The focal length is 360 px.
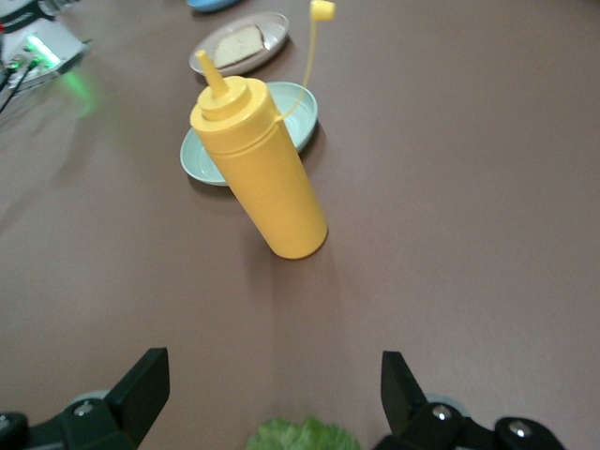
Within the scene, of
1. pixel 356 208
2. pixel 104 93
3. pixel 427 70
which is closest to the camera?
pixel 356 208

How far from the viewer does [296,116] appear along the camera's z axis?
1.617 ft

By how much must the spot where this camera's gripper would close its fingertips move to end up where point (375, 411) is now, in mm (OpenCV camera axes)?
(64, 73, 96)

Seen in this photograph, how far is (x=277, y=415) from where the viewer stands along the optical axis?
0.278m

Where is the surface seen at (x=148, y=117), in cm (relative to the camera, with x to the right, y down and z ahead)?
(-27.8, -19.8, 65.4)

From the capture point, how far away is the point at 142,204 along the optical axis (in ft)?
1.639

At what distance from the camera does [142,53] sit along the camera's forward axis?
0.872 metres

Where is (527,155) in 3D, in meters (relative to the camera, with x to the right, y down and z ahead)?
(0.221, -0.070, 0.353)

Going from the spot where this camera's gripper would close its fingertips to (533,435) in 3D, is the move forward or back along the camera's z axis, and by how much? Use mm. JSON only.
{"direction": "back", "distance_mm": 72}

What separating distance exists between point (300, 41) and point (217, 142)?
49.1 centimetres

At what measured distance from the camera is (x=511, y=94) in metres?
0.409

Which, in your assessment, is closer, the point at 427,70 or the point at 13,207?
the point at 427,70

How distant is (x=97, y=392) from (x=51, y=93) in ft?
2.846

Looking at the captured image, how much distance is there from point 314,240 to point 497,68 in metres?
0.323

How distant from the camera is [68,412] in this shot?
10.3cm

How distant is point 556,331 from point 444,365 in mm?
81

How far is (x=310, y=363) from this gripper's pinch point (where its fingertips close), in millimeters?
142

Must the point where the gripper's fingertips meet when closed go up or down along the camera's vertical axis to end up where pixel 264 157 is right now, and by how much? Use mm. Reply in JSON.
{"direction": "up", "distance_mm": 110}

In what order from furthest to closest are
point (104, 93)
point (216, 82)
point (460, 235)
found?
point (104, 93) > point (460, 235) > point (216, 82)

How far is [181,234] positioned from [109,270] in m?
0.099

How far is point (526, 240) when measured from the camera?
301mm

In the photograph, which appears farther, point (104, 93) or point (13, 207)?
point (104, 93)

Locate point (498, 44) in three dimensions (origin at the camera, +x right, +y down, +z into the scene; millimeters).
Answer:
(258, -240, 472)

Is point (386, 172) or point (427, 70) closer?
point (386, 172)

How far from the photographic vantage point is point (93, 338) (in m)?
0.381

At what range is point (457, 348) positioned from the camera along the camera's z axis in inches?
10.53

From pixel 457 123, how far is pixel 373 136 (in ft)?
0.308
